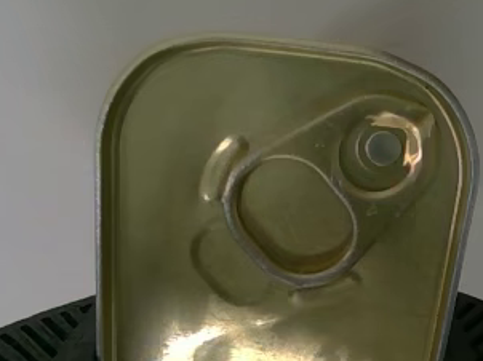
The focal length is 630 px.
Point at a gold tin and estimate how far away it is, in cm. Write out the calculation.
Position in the image: (287, 181)
Opposite edges: (100, 303), (444, 337)
Size in pixels = √((444 - 100)² + (337 - 303)²) = 346 px
Actual size ≈ 5.2 cm
Depth = focal length · actual size / size in pixels = 630 · 5.2 / 346 = 9.5 cm
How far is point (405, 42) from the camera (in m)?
0.161
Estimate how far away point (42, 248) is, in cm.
17.9
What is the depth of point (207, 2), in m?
0.160
